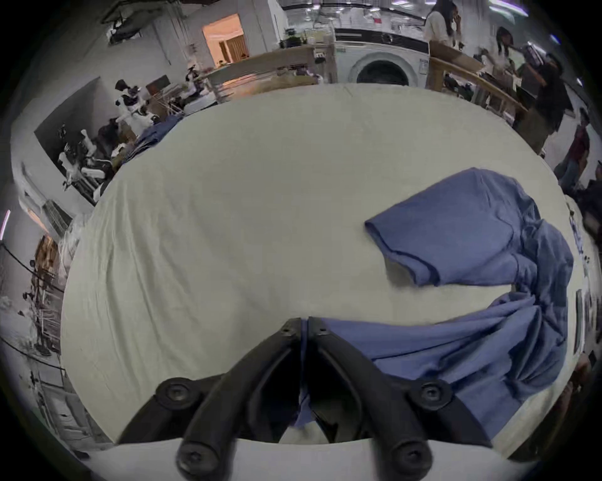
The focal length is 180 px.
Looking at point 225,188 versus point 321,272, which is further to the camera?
point 225,188

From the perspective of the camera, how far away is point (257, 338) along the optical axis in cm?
14.0

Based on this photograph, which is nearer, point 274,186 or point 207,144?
point 274,186

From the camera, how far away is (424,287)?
14.1 cm

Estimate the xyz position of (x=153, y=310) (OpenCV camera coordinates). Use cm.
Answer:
(-18.1, 8.6, 15.9)

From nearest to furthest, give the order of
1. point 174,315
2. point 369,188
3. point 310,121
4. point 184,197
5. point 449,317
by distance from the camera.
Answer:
point 449,317, point 174,315, point 369,188, point 184,197, point 310,121

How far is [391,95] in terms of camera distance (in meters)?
0.40

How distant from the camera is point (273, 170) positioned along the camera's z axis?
0.24m

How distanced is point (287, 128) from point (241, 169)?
13.9 cm

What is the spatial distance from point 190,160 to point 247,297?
0.33m

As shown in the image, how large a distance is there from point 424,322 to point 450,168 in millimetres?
248

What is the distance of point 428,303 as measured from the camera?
0.13 m

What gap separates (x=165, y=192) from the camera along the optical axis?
26.8 centimetres

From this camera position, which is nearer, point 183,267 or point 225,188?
point 183,267

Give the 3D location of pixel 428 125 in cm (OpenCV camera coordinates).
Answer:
(29.0, -26.6, 28.2)

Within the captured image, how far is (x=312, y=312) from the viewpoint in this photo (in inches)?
5.74

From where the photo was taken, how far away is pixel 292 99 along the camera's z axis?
428 mm

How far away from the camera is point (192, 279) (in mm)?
174

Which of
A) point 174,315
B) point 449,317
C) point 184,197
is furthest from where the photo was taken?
point 184,197

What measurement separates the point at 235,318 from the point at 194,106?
3.73 meters

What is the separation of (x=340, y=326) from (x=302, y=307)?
0.122 ft

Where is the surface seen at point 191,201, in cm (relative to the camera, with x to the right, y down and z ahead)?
(-17.1, -6.2, 23.9)

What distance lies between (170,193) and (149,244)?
108 mm
